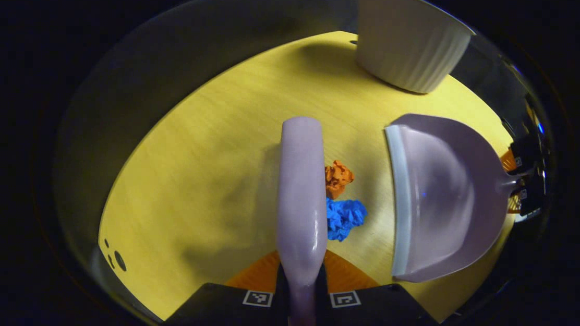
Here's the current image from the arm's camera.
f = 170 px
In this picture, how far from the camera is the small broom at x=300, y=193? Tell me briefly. Around 11.1 centimetres.
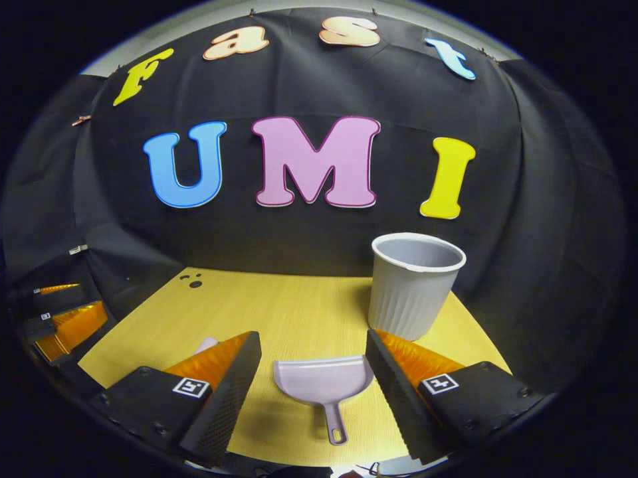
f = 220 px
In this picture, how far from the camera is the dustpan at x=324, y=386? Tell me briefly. Around 30.5 centimetres.
